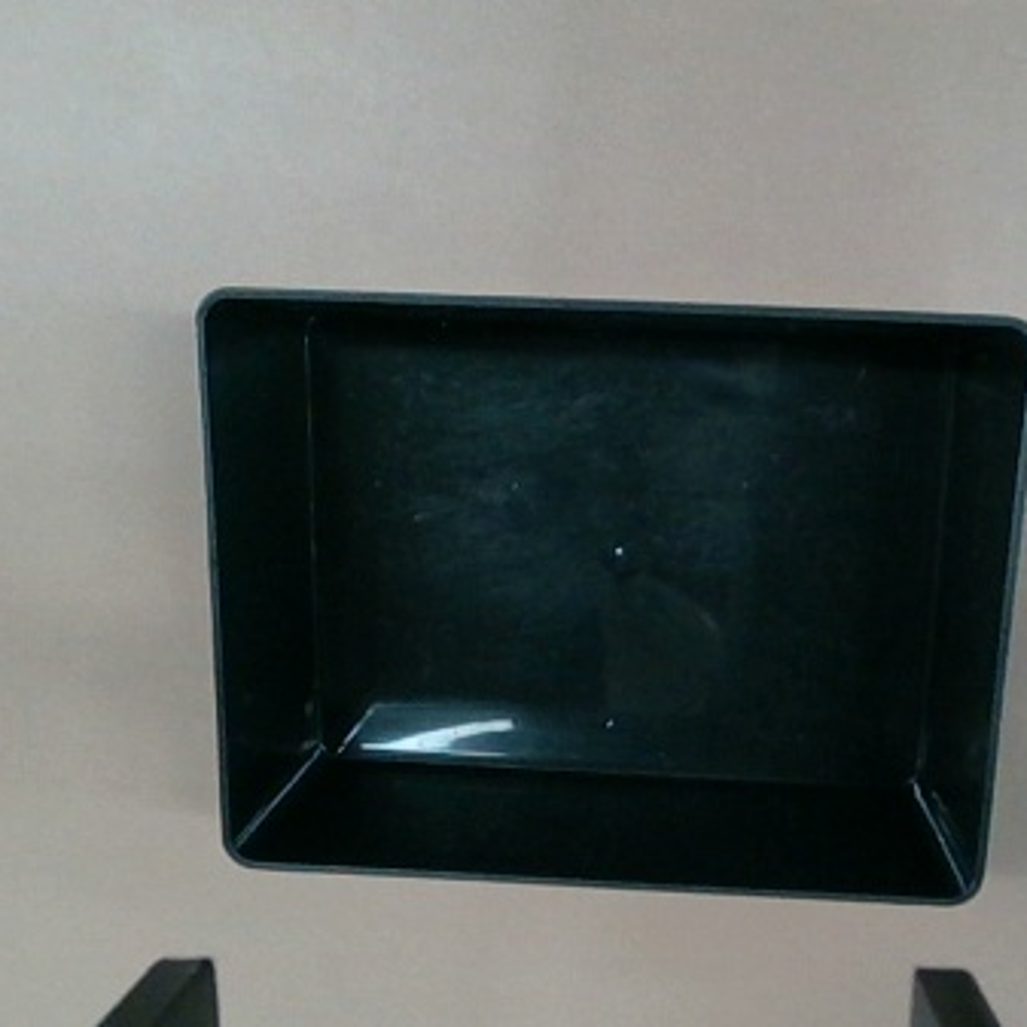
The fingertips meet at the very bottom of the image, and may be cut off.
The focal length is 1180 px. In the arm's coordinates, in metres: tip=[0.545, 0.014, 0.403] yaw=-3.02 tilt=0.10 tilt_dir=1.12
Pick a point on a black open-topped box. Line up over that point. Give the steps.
Black open-topped box: pixel (620, 309)
Spot straight below the gripper: (668, 526)
Offset right in the picture ≈ -0.016 m
Offset up in the picture ≈ 0.099 m
Picture right, in the arm's axes = (cos(yaw), sin(yaw)) = (cos(-3.02), sin(-3.02)) = (-0.993, -0.121)
Picture up, in the arm's axes = (-sin(yaw), cos(yaw)) = (0.121, -0.993)
Move = offset right × picture right + offset up × picture up = -0.016 × (-0.993, -0.121) + 0.099 × (0.121, -0.993) = (0.028, -0.096) m
Target = tip + move = (0.545, 0.014) + (0.028, -0.096) = (0.573, -0.082) m
Length of the move = √(0.028² + (-0.096)²) = 0.100 m
Lined up before moving (within 0.02 m)? 0.100 ≥ 0.02, so no
